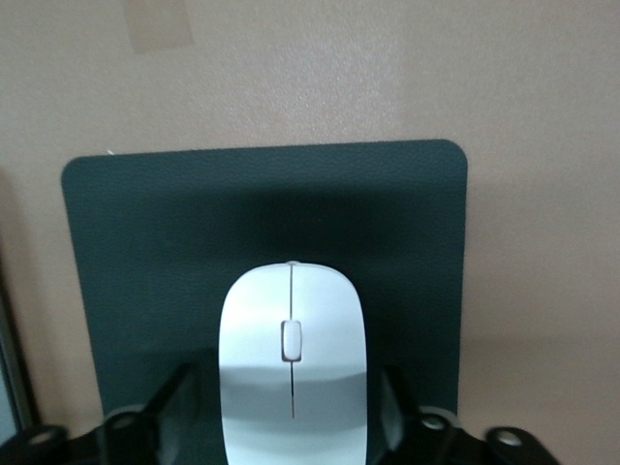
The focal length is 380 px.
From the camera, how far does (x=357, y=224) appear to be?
0.497 feet

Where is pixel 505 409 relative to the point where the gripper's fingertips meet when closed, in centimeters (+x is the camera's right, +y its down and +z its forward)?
(9.7, 1.6, 0.5)

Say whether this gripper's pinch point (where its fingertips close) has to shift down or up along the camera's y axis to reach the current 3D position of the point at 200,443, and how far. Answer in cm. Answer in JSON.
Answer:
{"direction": "down", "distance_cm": 3.4}

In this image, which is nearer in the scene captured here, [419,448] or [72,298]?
[419,448]

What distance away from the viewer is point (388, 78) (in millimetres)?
141

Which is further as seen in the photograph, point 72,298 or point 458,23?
point 72,298

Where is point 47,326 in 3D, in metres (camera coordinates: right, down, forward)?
(-0.117, 0.040, 0.164)

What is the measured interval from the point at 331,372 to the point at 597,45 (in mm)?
158

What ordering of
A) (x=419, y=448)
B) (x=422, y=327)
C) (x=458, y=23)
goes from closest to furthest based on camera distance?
(x=419, y=448)
(x=458, y=23)
(x=422, y=327)

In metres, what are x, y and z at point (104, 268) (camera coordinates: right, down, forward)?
(-0.088, 0.014, 0.158)

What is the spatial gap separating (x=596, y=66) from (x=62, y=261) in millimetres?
225

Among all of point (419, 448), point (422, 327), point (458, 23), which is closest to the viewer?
point (419, 448)

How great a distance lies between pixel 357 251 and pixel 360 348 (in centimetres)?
3.9

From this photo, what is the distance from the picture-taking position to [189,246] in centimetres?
15.5

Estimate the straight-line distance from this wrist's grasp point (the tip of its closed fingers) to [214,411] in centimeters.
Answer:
3.9

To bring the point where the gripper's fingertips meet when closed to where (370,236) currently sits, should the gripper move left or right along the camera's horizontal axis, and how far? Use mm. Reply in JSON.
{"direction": "right", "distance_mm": 34}

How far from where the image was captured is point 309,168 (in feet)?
0.484

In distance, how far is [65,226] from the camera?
0.508 feet

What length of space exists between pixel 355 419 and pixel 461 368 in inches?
2.08

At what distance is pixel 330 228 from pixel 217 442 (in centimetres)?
11.4

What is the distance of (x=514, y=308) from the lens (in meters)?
0.159

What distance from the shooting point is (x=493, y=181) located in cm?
14.8

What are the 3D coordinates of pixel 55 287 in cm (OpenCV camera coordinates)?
(-11.1, 2.2, 16.1)

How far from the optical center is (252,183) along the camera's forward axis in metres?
0.149

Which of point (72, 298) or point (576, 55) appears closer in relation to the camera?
point (576, 55)

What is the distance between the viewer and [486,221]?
151 mm

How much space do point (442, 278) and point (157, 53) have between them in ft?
0.467
